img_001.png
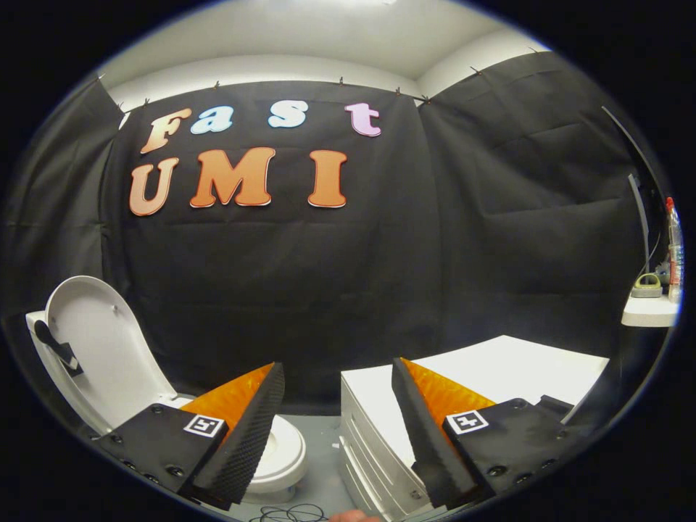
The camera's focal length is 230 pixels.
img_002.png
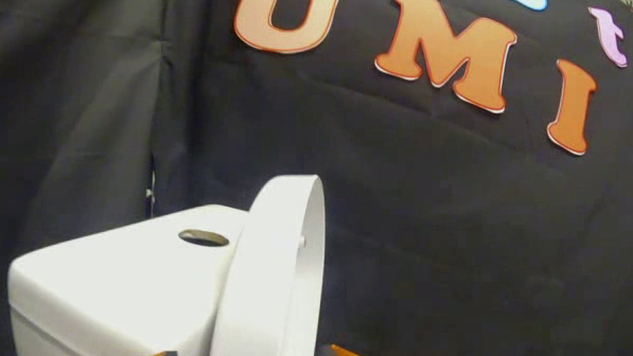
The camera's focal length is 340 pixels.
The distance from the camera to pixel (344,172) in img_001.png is 1.095 m.
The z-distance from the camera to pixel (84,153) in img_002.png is 0.888 m.
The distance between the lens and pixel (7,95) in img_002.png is 0.594 m.
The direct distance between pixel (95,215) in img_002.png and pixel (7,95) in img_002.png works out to 0.565 m.
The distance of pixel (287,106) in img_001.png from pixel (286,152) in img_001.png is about 0.383 m.
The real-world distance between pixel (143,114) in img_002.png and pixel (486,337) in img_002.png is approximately 1.537 m.
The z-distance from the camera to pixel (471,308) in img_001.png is 1.040 m.
